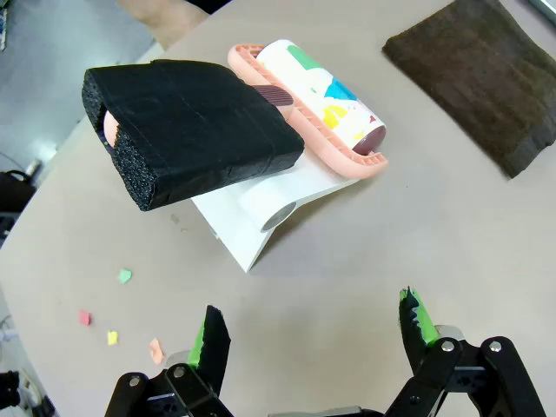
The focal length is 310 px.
Between point (128, 254) and the white stand located at (261, 204), the distance is 18 cm.
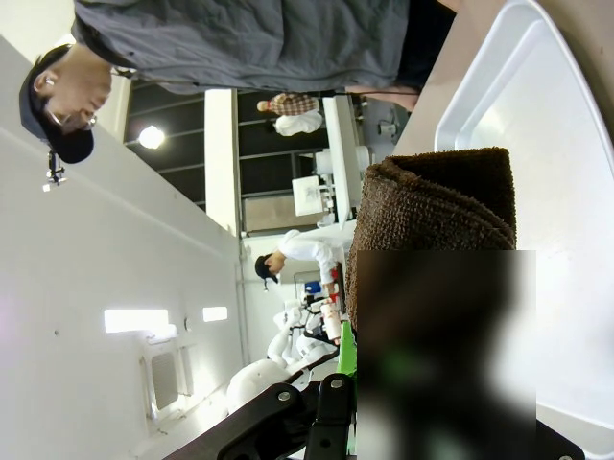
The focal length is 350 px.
Between point (288, 288) and the tray located at (556, 143), the distance is 552 cm.
